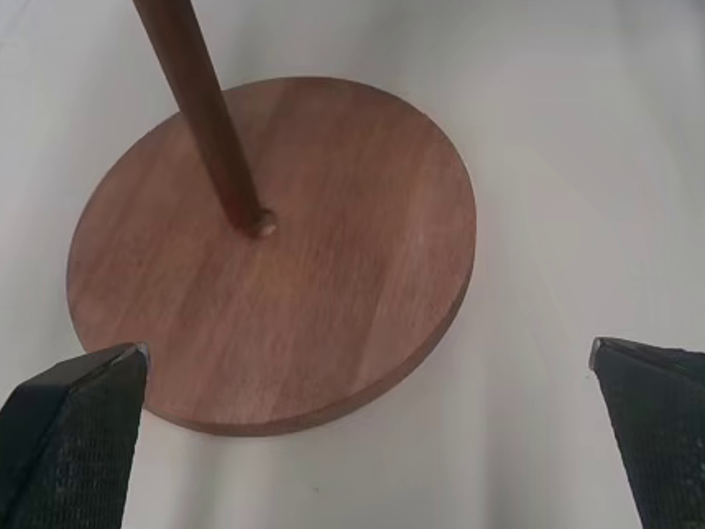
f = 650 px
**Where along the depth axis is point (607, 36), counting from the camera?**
10.1 in

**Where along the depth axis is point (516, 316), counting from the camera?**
7.7 in

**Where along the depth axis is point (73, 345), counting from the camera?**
8.4 in

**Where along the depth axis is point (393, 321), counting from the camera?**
7.4 in

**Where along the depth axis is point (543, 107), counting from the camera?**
9.5 in

